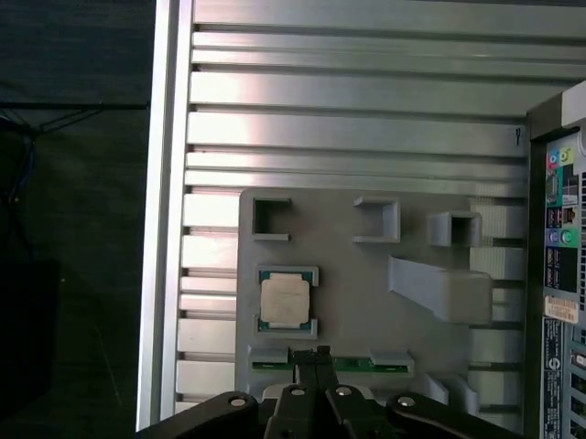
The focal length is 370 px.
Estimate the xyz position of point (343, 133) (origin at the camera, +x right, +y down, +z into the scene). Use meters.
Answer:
(0.051, -0.088, 0.352)

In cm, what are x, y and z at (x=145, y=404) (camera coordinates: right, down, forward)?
(-14.0, 17.4, 34.5)

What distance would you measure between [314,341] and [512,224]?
0.727 ft

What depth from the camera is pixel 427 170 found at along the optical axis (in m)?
0.35

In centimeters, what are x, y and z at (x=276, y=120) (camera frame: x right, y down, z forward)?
(-1.4, -10.0, 35.3)

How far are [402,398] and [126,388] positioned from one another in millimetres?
1330

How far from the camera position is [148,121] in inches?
48.20

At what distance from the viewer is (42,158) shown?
4.013 ft

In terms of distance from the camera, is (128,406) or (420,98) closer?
(420,98)

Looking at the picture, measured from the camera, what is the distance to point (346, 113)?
1.159ft

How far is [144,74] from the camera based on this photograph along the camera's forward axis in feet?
4.02

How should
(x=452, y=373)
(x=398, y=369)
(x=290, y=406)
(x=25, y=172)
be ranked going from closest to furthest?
(x=290, y=406)
(x=398, y=369)
(x=452, y=373)
(x=25, y=172)

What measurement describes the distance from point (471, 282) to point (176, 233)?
0.26 metres

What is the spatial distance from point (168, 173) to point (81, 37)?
1215 mm

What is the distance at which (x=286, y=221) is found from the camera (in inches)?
13.52

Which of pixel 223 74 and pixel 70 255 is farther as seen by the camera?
pixel 70 255

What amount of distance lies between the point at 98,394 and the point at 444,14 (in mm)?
1395

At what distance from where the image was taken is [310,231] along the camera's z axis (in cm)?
34.3

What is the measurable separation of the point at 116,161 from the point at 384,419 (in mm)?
1313

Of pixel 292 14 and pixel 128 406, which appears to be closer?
pixel 292 14

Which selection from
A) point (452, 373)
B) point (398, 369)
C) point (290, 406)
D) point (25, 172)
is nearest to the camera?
point (290, 406)

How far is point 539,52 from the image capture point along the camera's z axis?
353 mm

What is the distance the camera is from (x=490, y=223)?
349 mm
